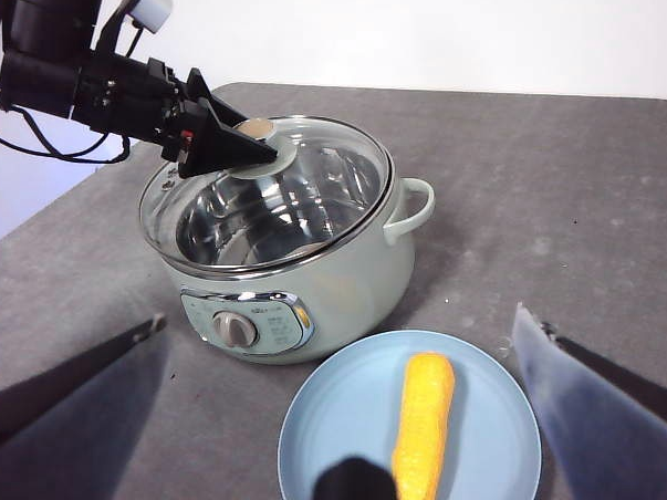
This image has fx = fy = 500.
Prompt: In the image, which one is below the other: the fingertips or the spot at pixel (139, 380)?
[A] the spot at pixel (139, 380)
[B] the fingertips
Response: A

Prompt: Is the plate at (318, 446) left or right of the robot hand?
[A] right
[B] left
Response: B

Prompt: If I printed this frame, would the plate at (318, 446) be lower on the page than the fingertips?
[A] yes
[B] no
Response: A

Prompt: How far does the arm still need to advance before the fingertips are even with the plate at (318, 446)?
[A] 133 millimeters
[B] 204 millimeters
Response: B

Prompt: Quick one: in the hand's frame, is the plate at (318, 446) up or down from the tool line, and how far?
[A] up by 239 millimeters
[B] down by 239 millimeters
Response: B

